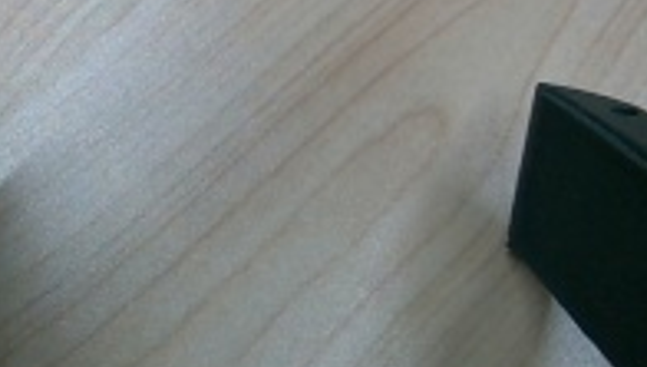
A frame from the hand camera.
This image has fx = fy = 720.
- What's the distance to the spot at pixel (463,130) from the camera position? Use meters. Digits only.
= 0.117
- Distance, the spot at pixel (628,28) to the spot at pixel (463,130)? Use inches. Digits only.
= 1.4
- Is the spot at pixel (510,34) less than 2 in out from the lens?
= Nope.
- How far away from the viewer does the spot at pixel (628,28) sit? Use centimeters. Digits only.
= 13.0
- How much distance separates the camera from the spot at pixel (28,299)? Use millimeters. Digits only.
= 95
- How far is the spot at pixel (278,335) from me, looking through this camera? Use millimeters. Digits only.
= 100
